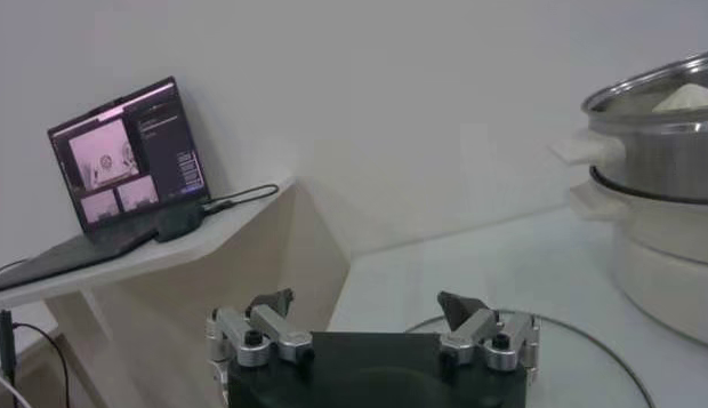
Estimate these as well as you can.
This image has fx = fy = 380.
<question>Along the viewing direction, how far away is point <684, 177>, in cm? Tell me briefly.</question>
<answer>Depth: 29.2 cm.</answer>
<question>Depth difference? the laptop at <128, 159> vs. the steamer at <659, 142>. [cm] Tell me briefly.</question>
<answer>I'd say 48.3 cm.</answer>
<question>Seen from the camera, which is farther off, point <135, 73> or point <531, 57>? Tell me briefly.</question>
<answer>Point <135, 73> lies farther out.</answer>
